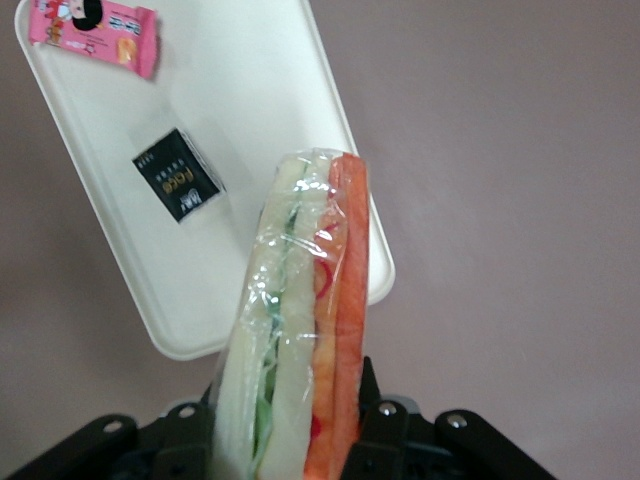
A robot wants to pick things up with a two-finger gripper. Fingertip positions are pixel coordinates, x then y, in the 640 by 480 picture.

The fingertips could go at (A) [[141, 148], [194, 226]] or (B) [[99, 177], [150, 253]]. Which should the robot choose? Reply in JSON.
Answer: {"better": "A", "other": "misses"}

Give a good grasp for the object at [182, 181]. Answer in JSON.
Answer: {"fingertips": [[155, 197], [214, 154]]}

